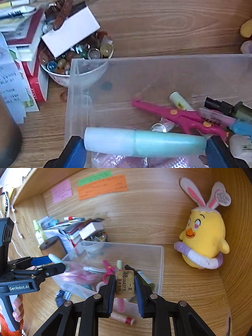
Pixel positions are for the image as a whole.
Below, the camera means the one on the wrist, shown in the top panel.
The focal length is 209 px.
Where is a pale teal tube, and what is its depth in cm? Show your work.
Location: (143, 142)
Endpoints: (143, 157), (145, 130)
Size in pixels = sqrt((145 - 143)^2 + (157 - 130)^2) = 27 px
Real size: about 1.5 cm
Depth = focal length * real size / size in pixels = 209 * 1.5 / 27 = 11.6 cm
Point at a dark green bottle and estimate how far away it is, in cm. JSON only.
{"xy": [245, 112], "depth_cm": 23.7}
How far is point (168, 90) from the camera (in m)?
0.294
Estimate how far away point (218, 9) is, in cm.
36.9
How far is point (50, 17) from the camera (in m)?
0.256
